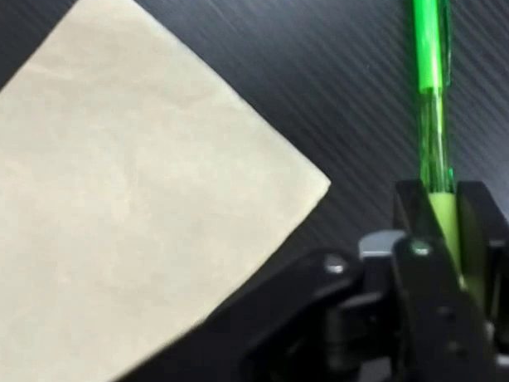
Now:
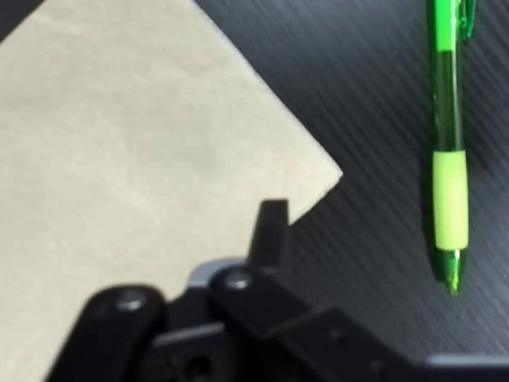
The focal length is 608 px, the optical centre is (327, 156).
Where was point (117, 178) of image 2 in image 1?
[120, 209]
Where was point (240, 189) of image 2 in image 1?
[238, 208]
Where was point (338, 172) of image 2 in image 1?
[327, 182]
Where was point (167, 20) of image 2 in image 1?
[152, 57]
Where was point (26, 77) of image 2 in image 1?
[24, 124]
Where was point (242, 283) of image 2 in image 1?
on the gripper
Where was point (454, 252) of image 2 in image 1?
hidden
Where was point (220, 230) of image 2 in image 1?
[223, 248]
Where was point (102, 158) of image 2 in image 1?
[104, 192]
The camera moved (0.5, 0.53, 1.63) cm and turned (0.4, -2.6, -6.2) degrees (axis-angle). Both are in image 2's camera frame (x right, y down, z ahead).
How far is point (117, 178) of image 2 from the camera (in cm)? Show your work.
Same point in image 1: (120, 209)
Lens distortion: small
Without the rotation = (120, 209) rotated by (-0.4, 2.6, 6.2) degrees = (146, 192)
Shift in x = 146 - 117 = 29 px
Pixels from centre = 146 - 327 = -181 px
Depth = (focal length * move right - pixels from centre * move ahead) / shift = (608 * 0.5 - (-181) * 1.63) / 29 = (304 - (-295.03)) / 29 = 599.03 / 29 = 20.7 cm
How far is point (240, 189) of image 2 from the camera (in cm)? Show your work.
Same point in image 1: (238, 208)
Lens distortion: small
Without the rotation = (238, 208) rotated by (-0.4, 2.6, 6.2) degrees = (261, 204)
Shift in x = 261 - 240 = 21 px
Pixels from centre = 261 - 327 = -66 px
Depth = (focal length * move right - pixels from centre * move ahead) / shift = (608 * 0.5 - (-66) * 1.63) / 21 = (304 - (-107.58)) / 21 = 411.58 / 21 = 19.6 cm
